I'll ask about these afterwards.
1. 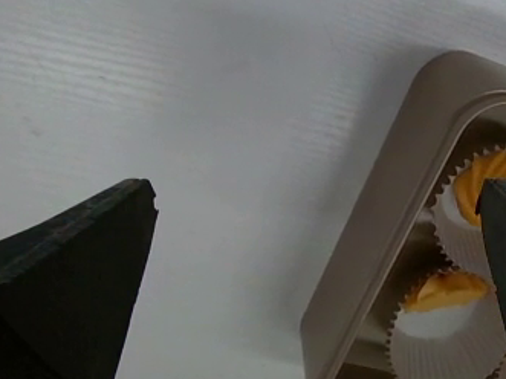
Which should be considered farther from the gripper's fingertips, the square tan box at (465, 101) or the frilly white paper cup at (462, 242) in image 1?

the frilly white paper cup

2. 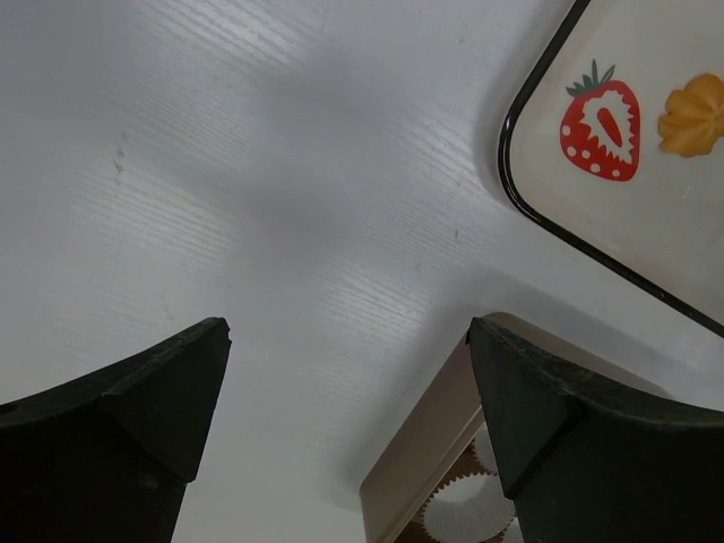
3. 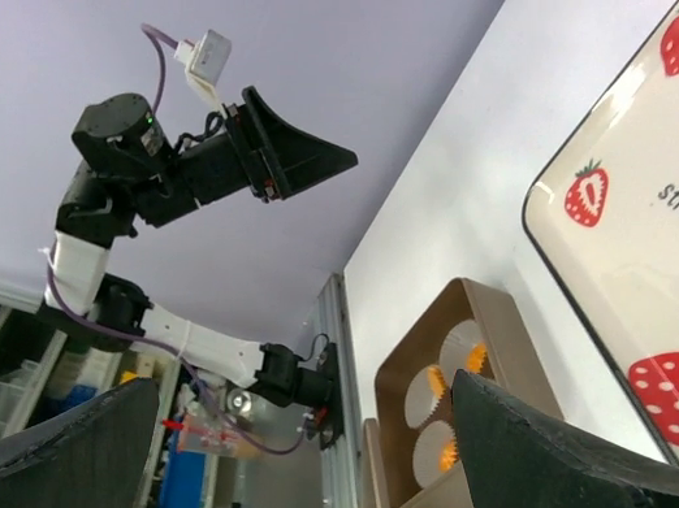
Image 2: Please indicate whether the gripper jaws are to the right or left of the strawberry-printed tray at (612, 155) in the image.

left

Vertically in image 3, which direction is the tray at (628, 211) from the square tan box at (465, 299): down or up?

up

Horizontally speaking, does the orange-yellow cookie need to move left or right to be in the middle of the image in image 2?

left

